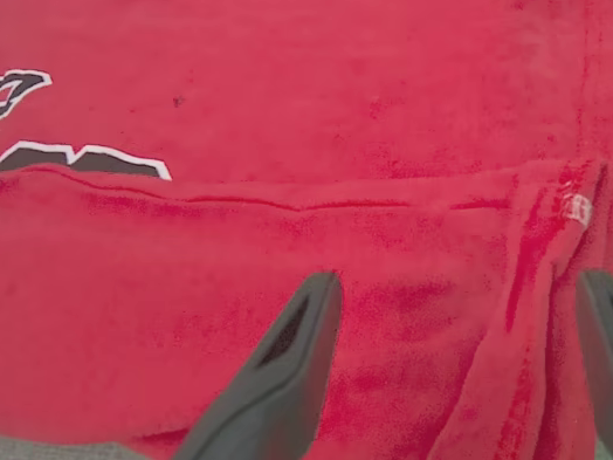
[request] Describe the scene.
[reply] A red piece of fabric, partly folded over, fills nearly the whole view. It has a dark printed design with white outlines at the left and a small patch of white stitching near a seam on the right. Two dark gray gripper fingers reach in from the bottom and the right edge.
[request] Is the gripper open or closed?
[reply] It is open.
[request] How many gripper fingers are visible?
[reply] Two gripper fingers are visible.
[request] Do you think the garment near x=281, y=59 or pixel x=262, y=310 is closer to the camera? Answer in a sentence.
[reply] In the depth comparison of the garment near x=281, y=59 and pixel x=262, y=310, the closer one is pixel x=262, y=310.
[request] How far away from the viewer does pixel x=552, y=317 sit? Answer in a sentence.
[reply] Pixel x=552, y=317 lies at roughly 0.124m from the camera.
